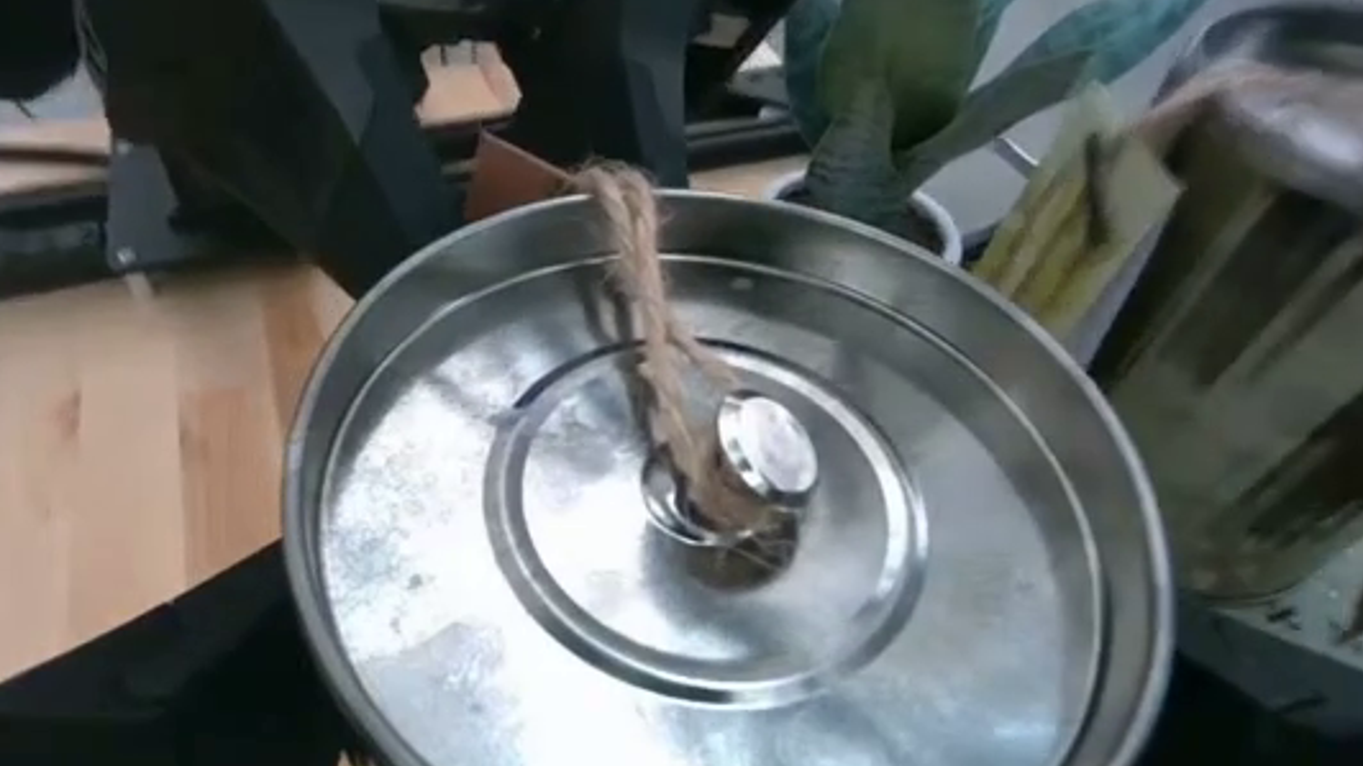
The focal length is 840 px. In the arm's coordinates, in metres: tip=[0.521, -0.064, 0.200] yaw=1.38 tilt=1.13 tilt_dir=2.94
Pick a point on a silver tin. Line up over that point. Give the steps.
Silver tin: at (726, 536)
Spot straight below the gripper: (667, 541)
Offset right in the picture ≈ 0.001 m
Offset up in the picture ≈ -0.021 m
Picture right, in the arm's axes = (cos(yaw), sin(yaw)) = (cos(1.38), sin(1.38)) = (0.190, 0.982)
Picture up, in the arm's axes = (-sin(yaw), cos(yaw)) = (-0.982, 0.190)
Move = offset right · picture right + offset up · picture up = 0.001 · (0.190, 0.982) + (-0.021) · (-0.982, 0.190) = (0.021, -0.003) m
New position = tip + move = (0.521, -0.064) + (0.021, -0.003) = (0.542, -0.067) m
Distance to move = √(0.021² + (-0.003)²) = 0.021 m
Lined up already (within 0.02 m)? 0.021 ≥ 0.02, so no
